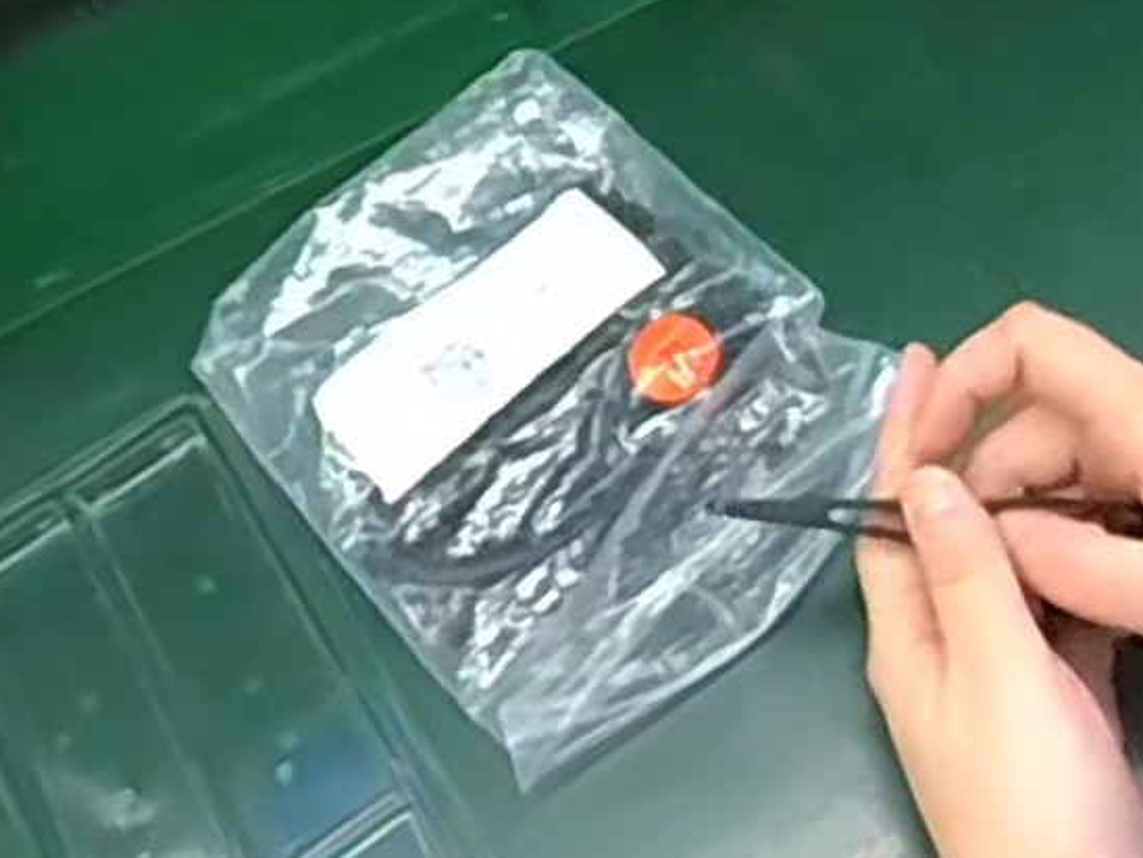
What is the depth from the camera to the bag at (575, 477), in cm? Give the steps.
Edges: (361, 169), (753, 650)
True size parallel to the image plane: about 17.0 cm
Apparent size = sqrt((753 - 361)^2 + (650 - 169)^2) = 621 px
Focal length: about 1520 px
Distance = focal length * true size / apparent size = 1520 * 17.0 / 621 = 41.6 cm
